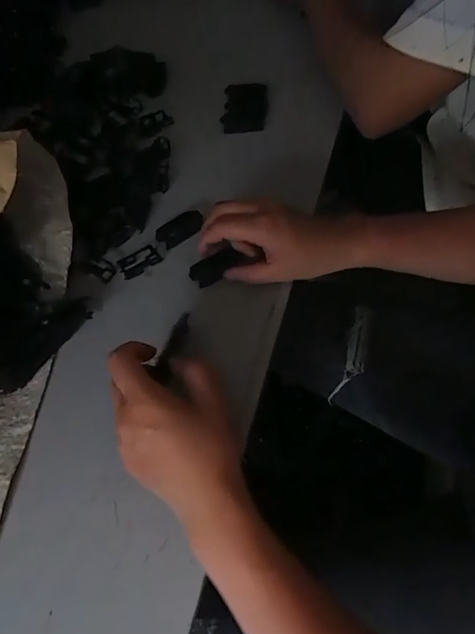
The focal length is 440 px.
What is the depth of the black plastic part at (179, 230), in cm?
43.6
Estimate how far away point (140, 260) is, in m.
0.42
